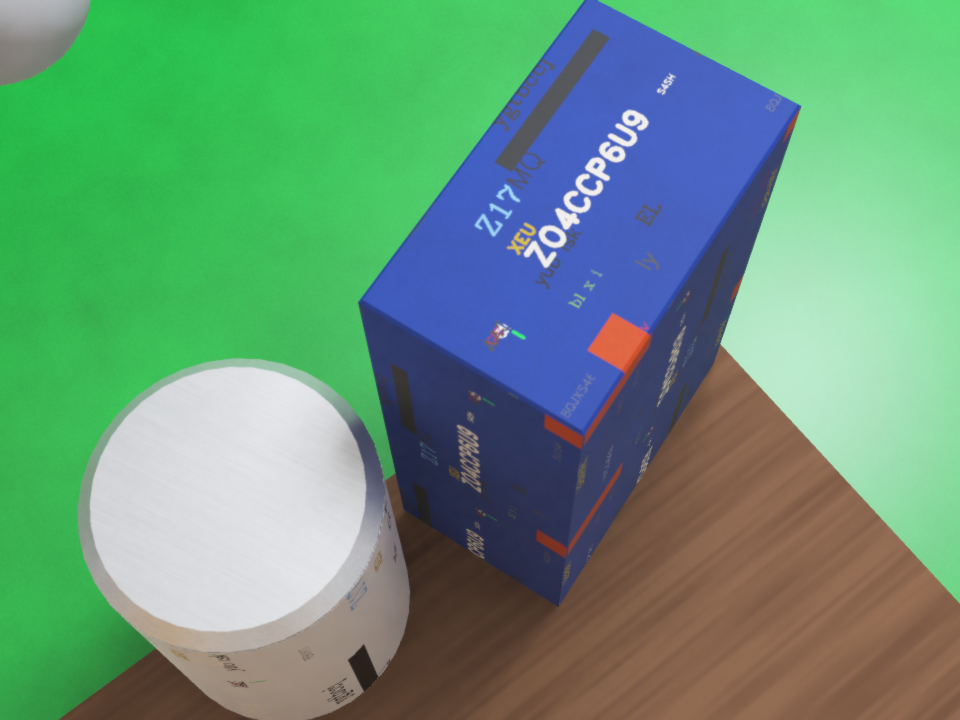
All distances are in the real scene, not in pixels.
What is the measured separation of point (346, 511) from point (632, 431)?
0.079 metres

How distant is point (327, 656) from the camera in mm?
372

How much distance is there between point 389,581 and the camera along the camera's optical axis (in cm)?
38.4

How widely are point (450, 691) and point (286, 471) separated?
0.120m

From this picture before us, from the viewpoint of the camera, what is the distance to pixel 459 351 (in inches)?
12.27

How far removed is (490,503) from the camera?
392 mm

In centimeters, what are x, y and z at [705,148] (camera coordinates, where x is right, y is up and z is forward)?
(5.1, 4.8, 33.0)

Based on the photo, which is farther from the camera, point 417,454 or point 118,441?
point 417,454

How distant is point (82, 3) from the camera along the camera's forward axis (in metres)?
0.337

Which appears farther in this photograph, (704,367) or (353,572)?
(704,367)

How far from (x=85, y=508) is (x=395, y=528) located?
0.085 m

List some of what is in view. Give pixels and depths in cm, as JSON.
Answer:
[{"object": "can", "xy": [249, 537], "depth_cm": 34.4}]

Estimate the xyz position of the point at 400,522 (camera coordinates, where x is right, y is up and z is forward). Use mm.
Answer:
(-25, -51, 459)

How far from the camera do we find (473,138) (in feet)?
1.684

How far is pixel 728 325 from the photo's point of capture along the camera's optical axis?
484 millimetres

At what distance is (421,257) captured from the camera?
1.051ft

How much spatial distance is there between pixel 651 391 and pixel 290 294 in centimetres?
16.6

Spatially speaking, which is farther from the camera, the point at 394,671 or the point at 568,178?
the point at 394,671
